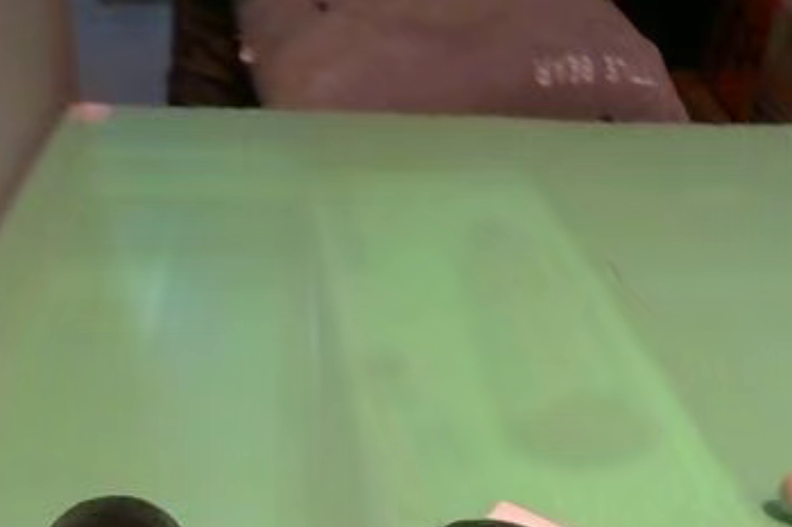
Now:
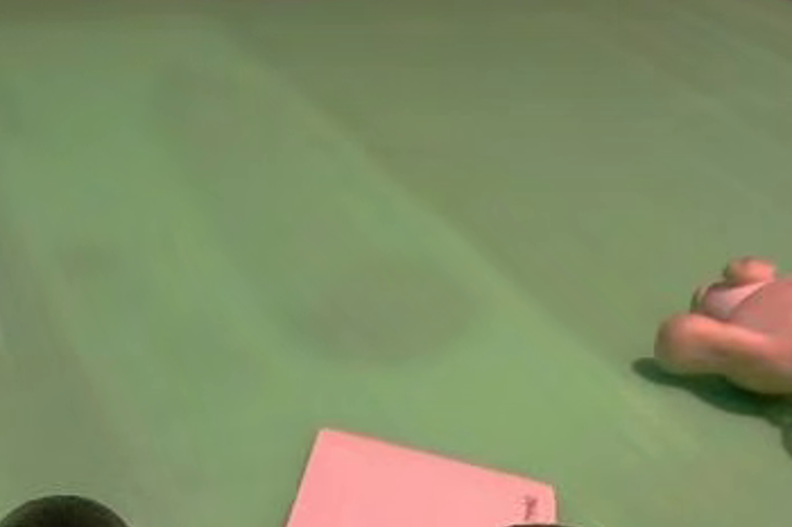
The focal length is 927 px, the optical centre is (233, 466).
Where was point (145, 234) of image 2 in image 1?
[426, 350]
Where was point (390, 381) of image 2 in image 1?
[565, 479]
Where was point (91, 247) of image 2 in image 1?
[387, 354]
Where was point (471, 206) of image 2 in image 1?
[686, 363]
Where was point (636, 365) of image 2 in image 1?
[766, 504]
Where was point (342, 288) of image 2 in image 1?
[555, 410]
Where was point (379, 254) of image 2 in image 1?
[593, 389]
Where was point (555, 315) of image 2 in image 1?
[716, 456]
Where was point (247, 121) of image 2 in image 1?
[529, 271]
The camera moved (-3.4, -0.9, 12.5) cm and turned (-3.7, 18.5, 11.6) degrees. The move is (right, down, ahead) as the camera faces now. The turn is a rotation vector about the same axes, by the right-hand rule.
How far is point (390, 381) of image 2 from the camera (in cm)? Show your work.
In image 1: (565, 479)
Lens distortion: small
With the camera's turn undone = (565, 479) rotated by (3.7, -18.5, -11.6) degrees = (245, 386)
Parallax in x = 245 - 390 = -145 px
Pixels from centre = 245 - 233 = 12 px
Depth = (focal length · move right - pixels from centre · move ahead) / parallax = (927 · (-3.4) - 12 · 12.5) / (-145) = (-3151.8 - 150) / (-145) = -3301.8 / (-145) = 22.8 cm
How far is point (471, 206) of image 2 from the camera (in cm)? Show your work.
In image 1: (686, 363)
Lens distortion: small
With the camera's turn undone = (686, 363) rotated by (3.7, -18.5, -11.6) degrees = (328, 261)
Parallax in x = 328 - 471 = -143 px
Pixels from centre = 328 - 233 = 95 px
Depth = (focal length · move right - pixels from centre · move ahead) / parallax = (927 · (-3.4) - 95 · 12.5) / (-143) = (-3151.8 - 1187.5) / (-143) = -4339.3 / (-143) = 30.3 cm
